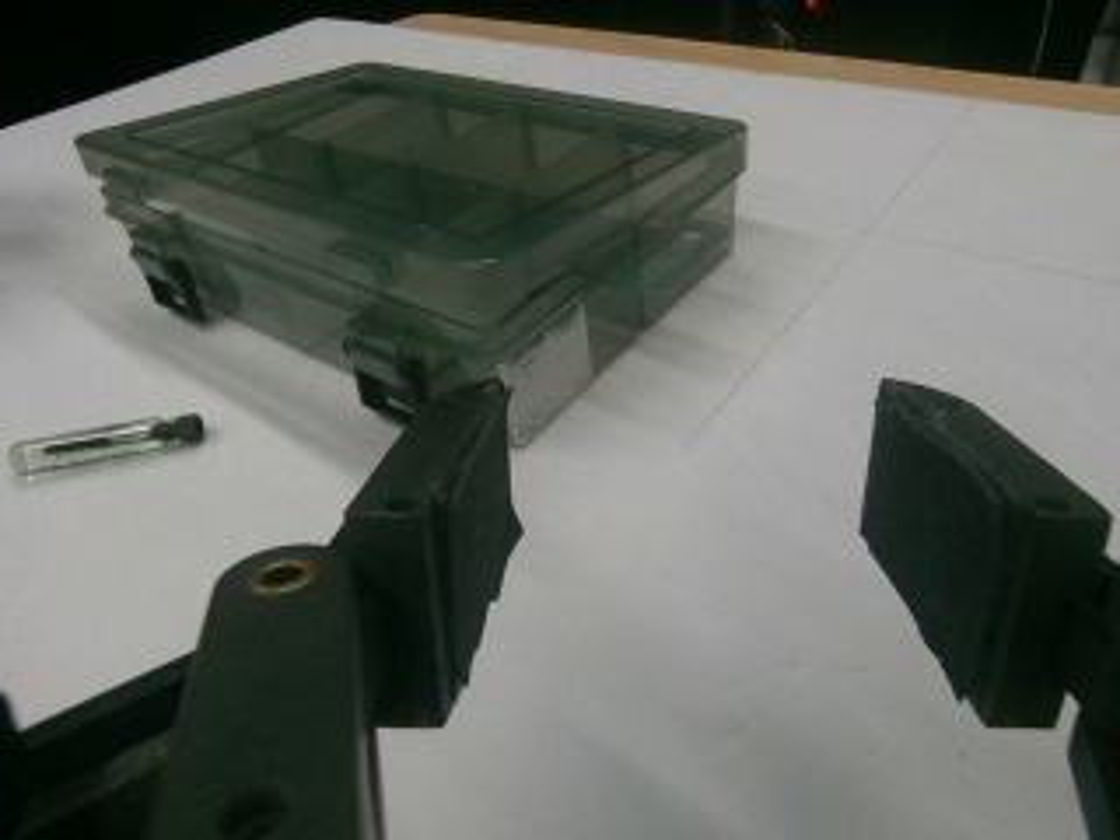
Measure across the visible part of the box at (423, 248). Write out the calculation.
Real span ≈ 20.1 cm
Opposite edges: (108, 199), (685, 290)
Apparent span = √((685 − 108)² + (290 − 199)²) = 584 px
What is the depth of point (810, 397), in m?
0.221
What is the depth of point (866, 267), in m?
0.270
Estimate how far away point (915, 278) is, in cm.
26.4
